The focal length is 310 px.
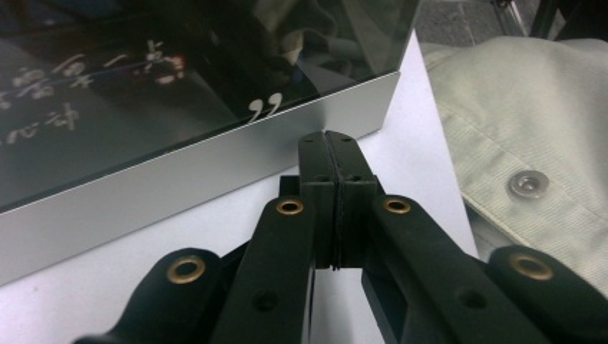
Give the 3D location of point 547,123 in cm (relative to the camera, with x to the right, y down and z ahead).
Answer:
(14.0, -2.8, 17.8)

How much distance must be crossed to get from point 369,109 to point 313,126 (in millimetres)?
20

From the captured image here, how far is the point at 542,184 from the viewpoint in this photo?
0.164 meters

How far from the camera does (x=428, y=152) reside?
0.123 metres

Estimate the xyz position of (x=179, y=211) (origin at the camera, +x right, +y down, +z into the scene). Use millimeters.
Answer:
(-42, 13, 104)

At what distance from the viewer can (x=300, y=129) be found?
0.094 m

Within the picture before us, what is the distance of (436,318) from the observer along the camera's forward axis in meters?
0.047

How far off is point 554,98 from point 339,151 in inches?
6.76

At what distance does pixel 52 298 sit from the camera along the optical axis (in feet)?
0.297

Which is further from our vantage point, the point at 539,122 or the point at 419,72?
the point at 539,122

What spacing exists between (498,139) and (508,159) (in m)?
0.014

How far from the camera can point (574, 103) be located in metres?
0.182

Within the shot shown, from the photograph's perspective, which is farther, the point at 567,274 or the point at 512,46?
the point at 512,46

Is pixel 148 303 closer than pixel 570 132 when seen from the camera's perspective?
Yes

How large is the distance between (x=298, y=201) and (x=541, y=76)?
0.668ft

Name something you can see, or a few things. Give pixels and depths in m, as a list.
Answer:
- light sleeve (531, 144): 0.175 m

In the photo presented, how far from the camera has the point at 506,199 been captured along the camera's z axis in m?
0.167

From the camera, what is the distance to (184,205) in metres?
0.102
